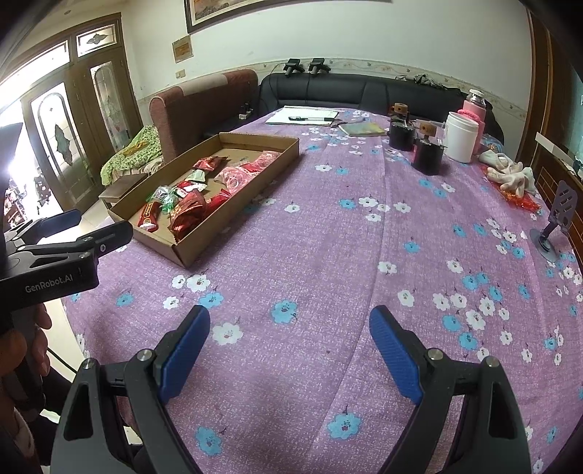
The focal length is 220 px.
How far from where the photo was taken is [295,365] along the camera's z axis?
0.156 metres

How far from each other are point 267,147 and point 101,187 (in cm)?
309.0

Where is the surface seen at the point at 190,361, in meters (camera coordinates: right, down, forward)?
(-0.043, 0.050, 0.080)

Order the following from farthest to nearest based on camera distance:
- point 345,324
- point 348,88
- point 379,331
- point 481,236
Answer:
point 348,88, point 481,236, point 345,324, point 379,331

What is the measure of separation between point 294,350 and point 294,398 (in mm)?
40

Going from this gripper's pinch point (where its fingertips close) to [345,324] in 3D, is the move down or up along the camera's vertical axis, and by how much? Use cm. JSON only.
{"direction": "down", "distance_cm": 3.1}

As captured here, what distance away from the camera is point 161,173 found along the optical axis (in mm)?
356

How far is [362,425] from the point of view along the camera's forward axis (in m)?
0.116

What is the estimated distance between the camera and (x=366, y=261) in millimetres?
225

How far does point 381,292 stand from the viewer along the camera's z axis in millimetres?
197

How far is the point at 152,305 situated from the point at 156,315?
0.016 metres

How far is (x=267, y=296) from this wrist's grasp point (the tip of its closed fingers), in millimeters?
78

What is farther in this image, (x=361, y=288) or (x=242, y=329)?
(x=361, y=288)

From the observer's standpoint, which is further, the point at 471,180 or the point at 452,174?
the point at 452,174

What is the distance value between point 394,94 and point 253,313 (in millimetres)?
1568

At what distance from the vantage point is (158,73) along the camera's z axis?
184.0 cm

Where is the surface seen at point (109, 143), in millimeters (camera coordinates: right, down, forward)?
(-2483, -1396, 2089)

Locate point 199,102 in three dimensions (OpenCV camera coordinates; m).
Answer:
(-0.606, -0.959, 1.189)

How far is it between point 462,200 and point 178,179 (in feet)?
1.699

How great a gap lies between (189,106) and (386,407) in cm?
160.7

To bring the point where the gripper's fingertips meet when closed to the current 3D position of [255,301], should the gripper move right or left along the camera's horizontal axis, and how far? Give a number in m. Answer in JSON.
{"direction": "left", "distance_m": 0.033}

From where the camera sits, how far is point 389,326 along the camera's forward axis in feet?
0.297

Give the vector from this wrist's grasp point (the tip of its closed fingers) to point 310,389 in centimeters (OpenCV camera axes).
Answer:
(1.4, 7.1, 1.3)

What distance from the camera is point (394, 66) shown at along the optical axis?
1110 mm

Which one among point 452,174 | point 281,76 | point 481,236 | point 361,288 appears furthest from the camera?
point 281,76

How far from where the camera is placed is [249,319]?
0.188 metres
